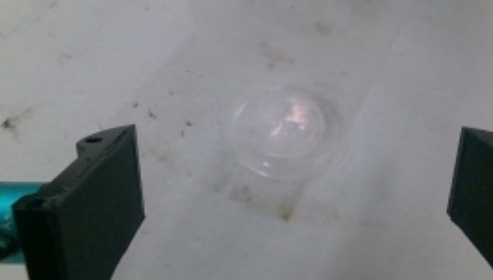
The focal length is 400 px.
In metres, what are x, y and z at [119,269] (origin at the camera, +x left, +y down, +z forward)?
(0.042, 0.043, 0.133)

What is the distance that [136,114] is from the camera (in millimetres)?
168

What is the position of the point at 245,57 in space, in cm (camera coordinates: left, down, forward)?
(0.0, -3.8, 18.6)

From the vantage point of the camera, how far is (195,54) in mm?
187

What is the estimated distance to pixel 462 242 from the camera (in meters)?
0.135

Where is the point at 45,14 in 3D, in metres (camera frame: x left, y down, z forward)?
(0.101, -0.063, 0.205)

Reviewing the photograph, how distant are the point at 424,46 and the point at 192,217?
134 mm

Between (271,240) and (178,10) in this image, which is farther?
(178,10)

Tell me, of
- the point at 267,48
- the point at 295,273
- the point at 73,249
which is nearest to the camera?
the point at 73,249

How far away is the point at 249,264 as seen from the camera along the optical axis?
0.133 metres

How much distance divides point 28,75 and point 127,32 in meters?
0.048

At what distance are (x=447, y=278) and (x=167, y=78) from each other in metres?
0.134

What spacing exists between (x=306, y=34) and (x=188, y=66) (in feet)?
0.194

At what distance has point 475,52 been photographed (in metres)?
0.186

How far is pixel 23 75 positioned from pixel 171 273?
11.6 centimetres

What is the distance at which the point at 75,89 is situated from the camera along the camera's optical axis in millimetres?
177

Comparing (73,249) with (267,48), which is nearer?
(73,249)

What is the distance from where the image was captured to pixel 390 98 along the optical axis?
17.1 centimetres

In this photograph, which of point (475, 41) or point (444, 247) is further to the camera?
point (475, 41)

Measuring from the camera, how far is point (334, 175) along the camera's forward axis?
0.492 ft

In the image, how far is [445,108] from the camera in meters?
0.167

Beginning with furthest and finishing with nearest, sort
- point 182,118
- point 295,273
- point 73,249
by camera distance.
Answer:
point 182,118 → point 295,273 → point 73,249

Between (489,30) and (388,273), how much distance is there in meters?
0.139
